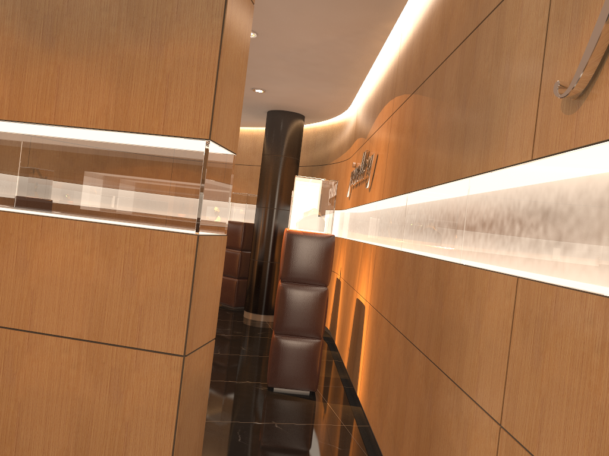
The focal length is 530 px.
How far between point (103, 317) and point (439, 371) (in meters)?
1.56

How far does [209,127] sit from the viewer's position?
2.22 meters

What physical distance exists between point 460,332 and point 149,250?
139 centimetres

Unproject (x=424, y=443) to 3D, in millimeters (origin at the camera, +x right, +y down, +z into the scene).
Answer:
(597, 1068, 2613)

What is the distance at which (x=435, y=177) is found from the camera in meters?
2.99

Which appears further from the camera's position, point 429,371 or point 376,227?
point 376,227

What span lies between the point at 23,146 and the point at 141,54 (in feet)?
2.21

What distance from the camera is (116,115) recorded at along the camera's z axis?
2.28 meters

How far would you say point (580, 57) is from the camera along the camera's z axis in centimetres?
157

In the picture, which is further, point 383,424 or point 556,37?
point 383,424

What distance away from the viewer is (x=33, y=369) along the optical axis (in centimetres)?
232

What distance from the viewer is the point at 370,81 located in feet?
20.6

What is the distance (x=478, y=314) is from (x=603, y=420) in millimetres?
863

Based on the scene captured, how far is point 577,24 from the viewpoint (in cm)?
161

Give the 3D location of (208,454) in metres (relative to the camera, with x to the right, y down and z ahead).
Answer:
(-0.62, 1.47, 3.41)

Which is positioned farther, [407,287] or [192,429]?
[407,287]

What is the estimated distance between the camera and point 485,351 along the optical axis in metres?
2.01

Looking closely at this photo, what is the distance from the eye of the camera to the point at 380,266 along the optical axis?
14.2 feet

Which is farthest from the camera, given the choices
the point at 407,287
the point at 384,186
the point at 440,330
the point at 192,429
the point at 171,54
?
the point at 384,186

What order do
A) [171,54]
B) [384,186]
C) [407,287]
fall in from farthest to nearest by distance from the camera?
[384,186] > [407,287] > [171,54]

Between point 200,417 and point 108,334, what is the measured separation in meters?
0.62

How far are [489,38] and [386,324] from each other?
2145 mm

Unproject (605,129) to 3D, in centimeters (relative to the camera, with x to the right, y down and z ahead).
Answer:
(80, -26, 140)
